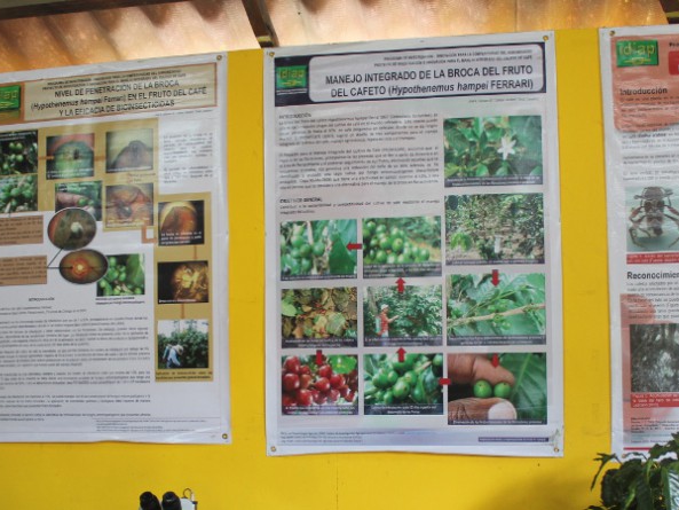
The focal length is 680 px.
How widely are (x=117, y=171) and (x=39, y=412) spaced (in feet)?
2.88

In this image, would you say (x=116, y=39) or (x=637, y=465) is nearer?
(x=637, y=465)

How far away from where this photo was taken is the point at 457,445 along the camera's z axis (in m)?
2.17

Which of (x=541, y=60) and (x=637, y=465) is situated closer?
(x=637, y=465)

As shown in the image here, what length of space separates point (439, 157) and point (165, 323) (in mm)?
1066

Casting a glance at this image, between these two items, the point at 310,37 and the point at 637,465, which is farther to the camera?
the point at 310,37

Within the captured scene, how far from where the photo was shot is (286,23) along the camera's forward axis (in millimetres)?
2423

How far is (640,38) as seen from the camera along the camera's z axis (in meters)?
2.21

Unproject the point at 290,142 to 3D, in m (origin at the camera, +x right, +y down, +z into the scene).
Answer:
(-0.17, -0.38, 2.26)

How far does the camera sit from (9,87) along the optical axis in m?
2.39

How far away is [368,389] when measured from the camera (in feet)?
7.18

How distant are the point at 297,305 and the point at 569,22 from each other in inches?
53.8

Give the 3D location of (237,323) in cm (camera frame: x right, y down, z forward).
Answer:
(-34, 23, 225)

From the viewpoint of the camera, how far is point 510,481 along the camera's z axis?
2162 mm

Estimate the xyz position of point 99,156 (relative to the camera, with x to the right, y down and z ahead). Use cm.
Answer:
(-84, -34, 233)

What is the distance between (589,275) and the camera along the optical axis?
2177mm

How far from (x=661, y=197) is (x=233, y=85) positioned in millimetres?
1432

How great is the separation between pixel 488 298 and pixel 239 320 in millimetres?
812

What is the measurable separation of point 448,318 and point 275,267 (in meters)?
0.59

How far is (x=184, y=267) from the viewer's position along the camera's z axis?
7.45 feet

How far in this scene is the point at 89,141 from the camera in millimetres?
2333
